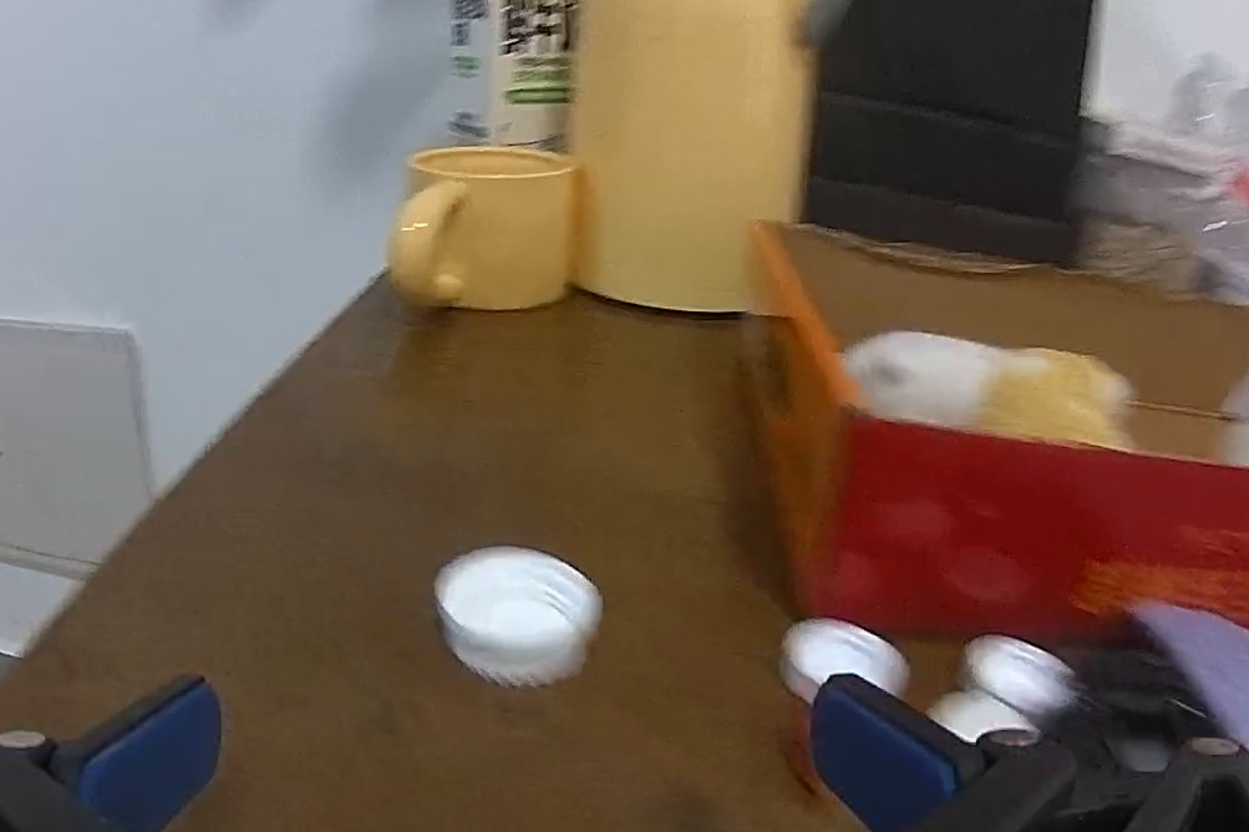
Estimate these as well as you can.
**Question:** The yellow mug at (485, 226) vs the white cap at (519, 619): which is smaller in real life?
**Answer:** white cap

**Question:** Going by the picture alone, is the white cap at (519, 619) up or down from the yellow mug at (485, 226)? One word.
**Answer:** down

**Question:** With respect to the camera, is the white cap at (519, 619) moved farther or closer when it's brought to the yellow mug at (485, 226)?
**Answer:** farther

